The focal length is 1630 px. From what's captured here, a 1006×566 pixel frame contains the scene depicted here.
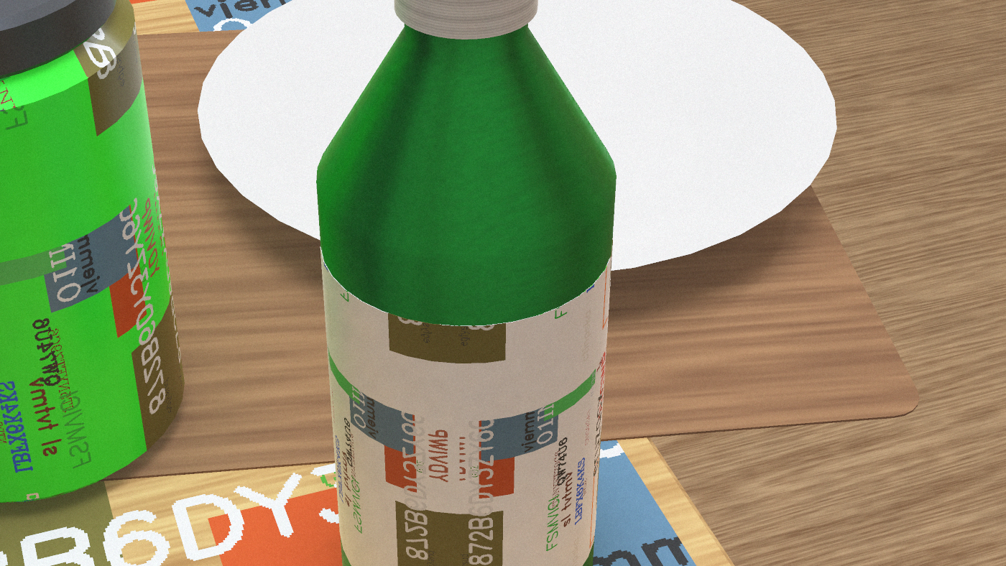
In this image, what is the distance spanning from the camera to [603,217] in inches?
13.92

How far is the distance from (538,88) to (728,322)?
0.20 m

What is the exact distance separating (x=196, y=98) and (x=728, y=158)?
20.8 centimetres

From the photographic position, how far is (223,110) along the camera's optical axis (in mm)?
585

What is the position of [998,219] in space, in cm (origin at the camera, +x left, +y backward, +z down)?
(-54.1, -177.6, -6.9)

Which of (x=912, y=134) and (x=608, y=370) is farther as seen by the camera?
(x=912, y=134)

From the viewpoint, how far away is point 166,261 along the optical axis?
455 millimetres

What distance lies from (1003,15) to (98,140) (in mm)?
1955

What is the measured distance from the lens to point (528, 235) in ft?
1.11

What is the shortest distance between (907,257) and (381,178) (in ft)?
4.75

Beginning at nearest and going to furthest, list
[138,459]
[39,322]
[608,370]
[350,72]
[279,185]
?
[39,322]
[138,459]
[608,370]
[279,185]
[350,72]

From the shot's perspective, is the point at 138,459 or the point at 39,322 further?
the point at 138,459

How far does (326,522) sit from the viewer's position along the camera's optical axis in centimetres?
44.8

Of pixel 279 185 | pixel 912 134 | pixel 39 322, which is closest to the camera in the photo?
pixel 39 322

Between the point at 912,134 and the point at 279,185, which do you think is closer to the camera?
the point at 279,185

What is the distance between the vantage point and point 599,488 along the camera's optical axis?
460 millimetres

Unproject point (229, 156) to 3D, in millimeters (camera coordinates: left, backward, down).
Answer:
(94, -558, -43)

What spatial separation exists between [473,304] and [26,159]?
0.12 metres

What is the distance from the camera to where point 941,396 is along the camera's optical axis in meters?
1.53

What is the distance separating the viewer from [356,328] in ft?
1.18

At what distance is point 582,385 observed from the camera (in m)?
0.37

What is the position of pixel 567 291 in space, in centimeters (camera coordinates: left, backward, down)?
(-1.4, -35.2, 0.2)

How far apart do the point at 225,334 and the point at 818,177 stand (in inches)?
55.36
